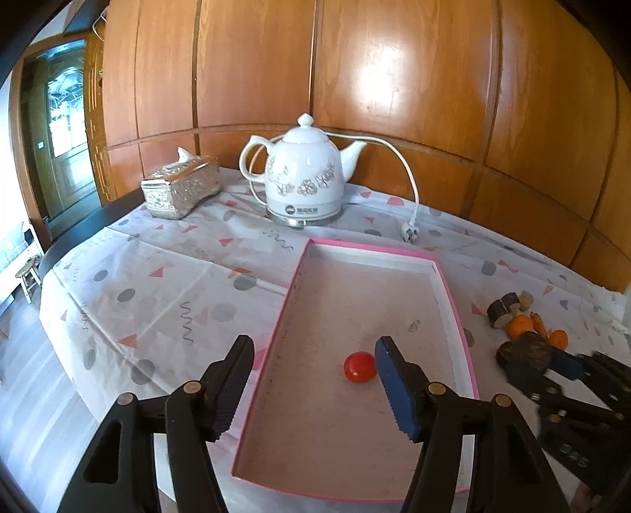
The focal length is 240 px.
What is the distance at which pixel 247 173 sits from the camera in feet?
1.402

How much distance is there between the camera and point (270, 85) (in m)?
0.440

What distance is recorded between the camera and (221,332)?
0.242 meters

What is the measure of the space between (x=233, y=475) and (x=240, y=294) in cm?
21.0

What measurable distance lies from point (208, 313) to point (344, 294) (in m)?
0.164

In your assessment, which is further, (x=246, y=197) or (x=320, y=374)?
(x=246, y=197)

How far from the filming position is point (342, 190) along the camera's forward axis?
1.407ft

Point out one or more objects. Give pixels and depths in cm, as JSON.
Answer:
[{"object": "white kettle", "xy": [302, 178], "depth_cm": 37.4}, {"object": "tabletop", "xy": [158, 284], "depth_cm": 29.3}, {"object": "pink-rimmed tray", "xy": [394, 302], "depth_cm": 28.2}, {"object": "silver tissue box", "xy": [182, 191], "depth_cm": 43.2}, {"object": "small red fruit", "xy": [359, 367], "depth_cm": 18.9}]

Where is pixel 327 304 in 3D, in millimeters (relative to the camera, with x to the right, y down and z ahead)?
(16, 34, 277)

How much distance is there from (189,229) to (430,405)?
464 millimetres

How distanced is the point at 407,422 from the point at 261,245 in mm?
334

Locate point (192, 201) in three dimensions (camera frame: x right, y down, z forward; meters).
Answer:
(-0.266, -0.162, 0.468)

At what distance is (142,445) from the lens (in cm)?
4.7

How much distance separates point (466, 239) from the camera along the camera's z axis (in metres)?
0.425

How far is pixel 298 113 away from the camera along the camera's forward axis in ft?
1.545

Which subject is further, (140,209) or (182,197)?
(140,209)

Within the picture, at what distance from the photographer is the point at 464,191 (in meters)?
0.433

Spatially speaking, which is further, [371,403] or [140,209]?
[140,209]
